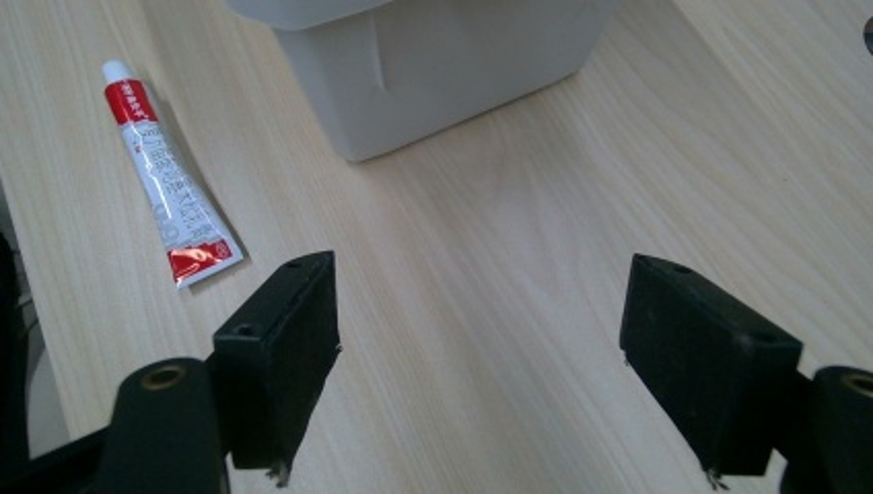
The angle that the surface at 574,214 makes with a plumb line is 90°.
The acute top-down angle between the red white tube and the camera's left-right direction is 65°.
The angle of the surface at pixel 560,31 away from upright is 3°.
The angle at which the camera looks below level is 74°.
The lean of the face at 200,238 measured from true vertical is 76°.
